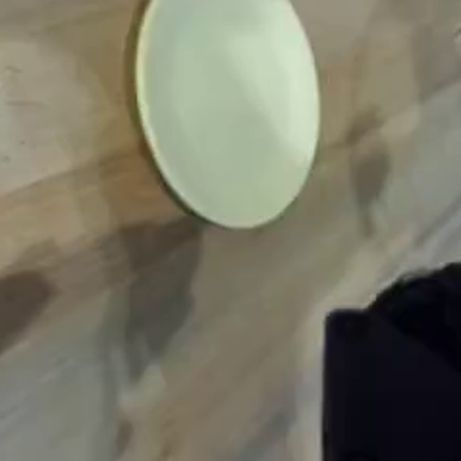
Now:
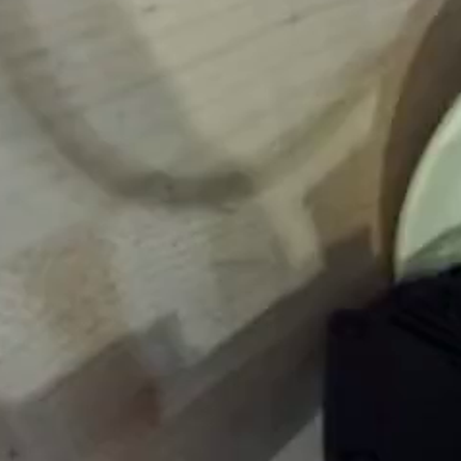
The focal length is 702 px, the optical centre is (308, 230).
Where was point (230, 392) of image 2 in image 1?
[38, 195]
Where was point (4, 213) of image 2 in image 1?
out of view
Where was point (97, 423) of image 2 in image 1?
out of view
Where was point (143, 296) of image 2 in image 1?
out of view
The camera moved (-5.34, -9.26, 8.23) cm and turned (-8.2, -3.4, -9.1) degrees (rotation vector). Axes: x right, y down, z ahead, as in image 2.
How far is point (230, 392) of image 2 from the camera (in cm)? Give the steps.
Match in image 1: (38, 195)
Lens distortion: small
Without the rotation = (38, 195) rotated by (8.2, 3.4, 9.1) degrees = (96, 56)
Disparity in y = 56 - 392 = -336 px
Pixels from centre = 56 - 230 = -174 px
Depth = (focal length * move down - pixels from centre * move ahead) / disparity = (702 * (-9.26) - (-174) * 8.23) / (-336) = (-6500.52 - (-1432.02)) / (-336) = -5068.5 / (-336) = 15.1 cm
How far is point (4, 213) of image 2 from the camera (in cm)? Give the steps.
Match in image 1: out of view, so can't triangulate
Depth: about 10.2 cm
